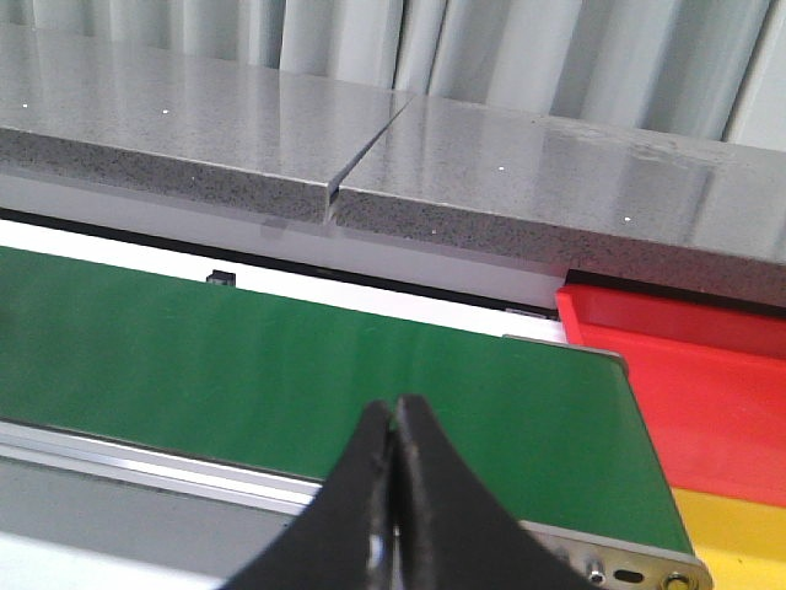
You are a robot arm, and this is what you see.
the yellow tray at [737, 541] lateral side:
Right.
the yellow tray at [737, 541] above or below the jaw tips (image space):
Below.
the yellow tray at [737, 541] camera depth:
33.6 cm.
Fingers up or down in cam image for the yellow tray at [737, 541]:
Down.
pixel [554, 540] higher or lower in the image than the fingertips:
Lower.
